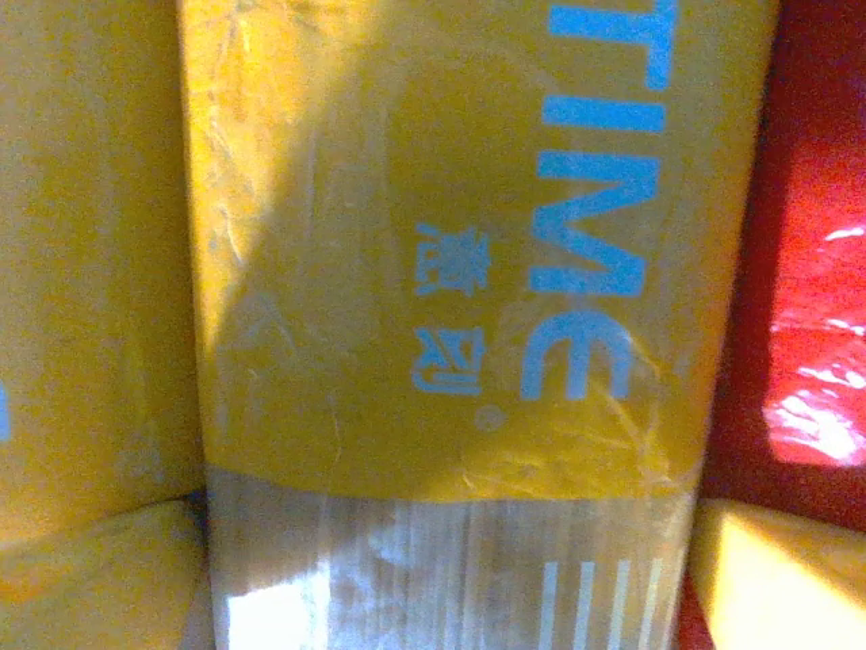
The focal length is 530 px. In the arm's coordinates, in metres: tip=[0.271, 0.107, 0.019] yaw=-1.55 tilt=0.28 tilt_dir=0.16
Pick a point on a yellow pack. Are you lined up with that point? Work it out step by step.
Yellow pack: pixel (467, 209)
Where the gripper would land: (442, 527)
Gap right in the picture ≈ 0.004 m
Gap up in the picture ≈ 0.053 m
Picture right, in the arm's axes = (cos(yaw), sin(yaw)) = (cos(-1.55), sin(-1.55)) = (0.021, -1.000)
Picture up, in the arm's axes = (-sin(yaw), cos(yaw)) = (1.000, 0.021)
Move = gap right × picture right + gap up × picture up = 0.004 × (0.021, -1.000) + 0.053 × (1.000, 0.021) = (0.053, -0.003) m
New position = tip + move = (0.271, 0.107) + (0.053, -0.003) = (0.324, 0.104) m
Length of the move = √(0.053² + (-0.003)²) = 0.053 m
Lined up (within 0.02 m)? 0.053 ≥ 0.02, so no
